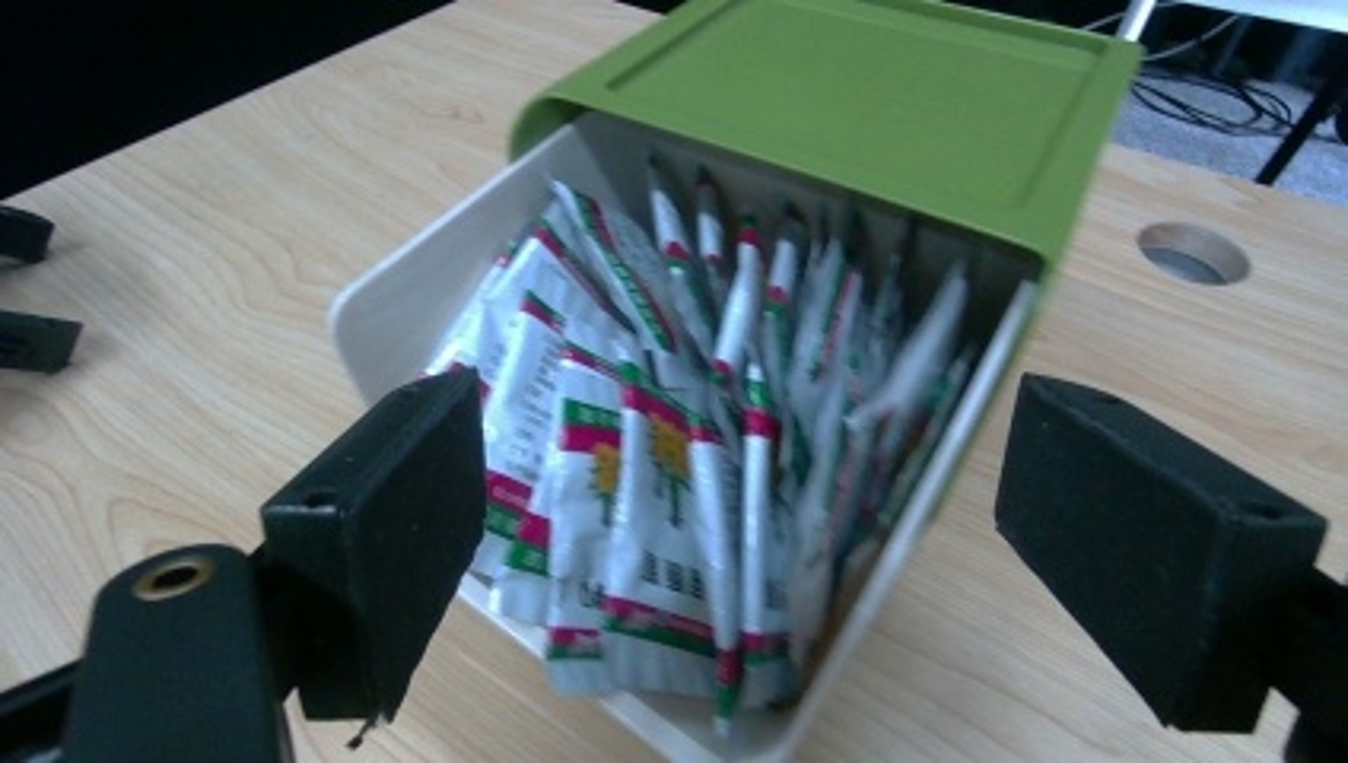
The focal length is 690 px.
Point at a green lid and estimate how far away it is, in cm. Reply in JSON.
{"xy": [933, 103], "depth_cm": 19.5}
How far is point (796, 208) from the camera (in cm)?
21.5
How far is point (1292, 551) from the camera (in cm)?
6.2
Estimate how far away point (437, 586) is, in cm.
8.2
